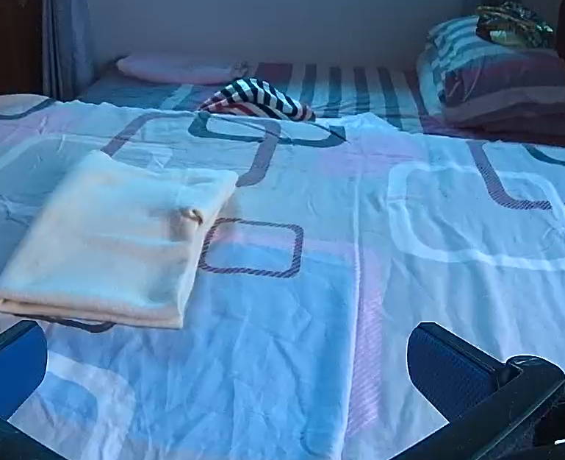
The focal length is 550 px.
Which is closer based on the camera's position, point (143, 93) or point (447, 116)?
point (447, 116)

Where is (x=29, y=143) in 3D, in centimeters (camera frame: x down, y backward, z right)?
(-13.3, -79.1, -39.7)

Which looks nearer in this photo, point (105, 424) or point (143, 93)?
point (105, 424)

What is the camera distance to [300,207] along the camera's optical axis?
2.133ft

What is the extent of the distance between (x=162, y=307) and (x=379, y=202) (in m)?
0.324

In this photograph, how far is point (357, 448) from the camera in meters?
0.350

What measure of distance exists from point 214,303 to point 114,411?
148mm

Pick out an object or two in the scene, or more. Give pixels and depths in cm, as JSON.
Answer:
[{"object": "striped garment", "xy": [263, 101], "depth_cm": 135.8}]

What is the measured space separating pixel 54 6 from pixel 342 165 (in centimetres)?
198.2

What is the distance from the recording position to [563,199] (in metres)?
0.692

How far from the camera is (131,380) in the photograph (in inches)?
15.49

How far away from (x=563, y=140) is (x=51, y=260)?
5.281ft

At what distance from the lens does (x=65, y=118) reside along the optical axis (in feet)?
2.941

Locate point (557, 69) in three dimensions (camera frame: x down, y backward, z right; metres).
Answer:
(-0.499, -1.571, 0.904)

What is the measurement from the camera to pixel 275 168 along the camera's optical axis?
73.8 centimetres

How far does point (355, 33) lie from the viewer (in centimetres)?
224.8

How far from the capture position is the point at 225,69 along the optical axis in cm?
214.0

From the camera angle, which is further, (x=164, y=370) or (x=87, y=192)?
(x=87, y=192)
